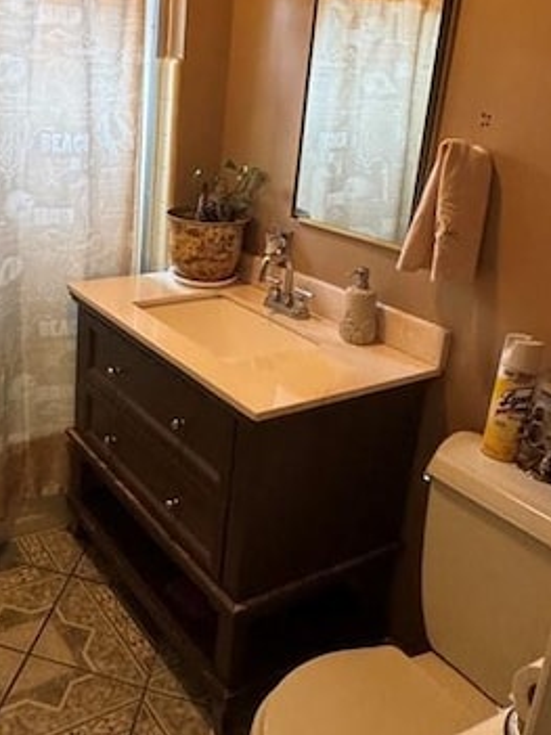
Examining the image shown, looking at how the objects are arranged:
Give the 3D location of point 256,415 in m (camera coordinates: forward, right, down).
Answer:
(1.49, -0.05, 0.09)

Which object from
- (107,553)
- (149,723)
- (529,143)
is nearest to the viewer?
(529,143)

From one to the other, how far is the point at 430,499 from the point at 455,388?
304mm

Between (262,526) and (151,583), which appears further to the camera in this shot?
(151,583)

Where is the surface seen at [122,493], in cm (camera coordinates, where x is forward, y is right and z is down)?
(199, -43, 33)

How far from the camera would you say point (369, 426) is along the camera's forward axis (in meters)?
1.74

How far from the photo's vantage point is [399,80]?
68.0 inches

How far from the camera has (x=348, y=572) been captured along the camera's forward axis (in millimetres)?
1881

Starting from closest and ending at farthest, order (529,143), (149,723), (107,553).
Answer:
(529,143) < (149,723) < (107,553)

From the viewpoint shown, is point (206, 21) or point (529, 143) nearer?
point (529, 143)

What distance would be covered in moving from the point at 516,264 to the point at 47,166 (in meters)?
1.24

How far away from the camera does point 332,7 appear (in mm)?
1802

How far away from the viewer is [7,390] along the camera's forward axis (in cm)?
214

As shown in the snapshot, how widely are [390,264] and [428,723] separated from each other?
969 millimetres

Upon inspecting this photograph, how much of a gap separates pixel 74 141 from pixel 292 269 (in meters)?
0.73

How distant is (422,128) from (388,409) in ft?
2.13

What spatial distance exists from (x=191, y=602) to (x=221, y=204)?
1.13m

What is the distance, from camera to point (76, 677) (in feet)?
6.24

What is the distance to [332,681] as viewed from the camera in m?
1.50

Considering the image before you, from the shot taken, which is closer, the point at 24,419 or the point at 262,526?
the point at 262,526

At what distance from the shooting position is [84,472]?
225cm

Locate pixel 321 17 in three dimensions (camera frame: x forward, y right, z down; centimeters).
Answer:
(183, 11, -92)

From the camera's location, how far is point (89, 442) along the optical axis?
84.2 inches
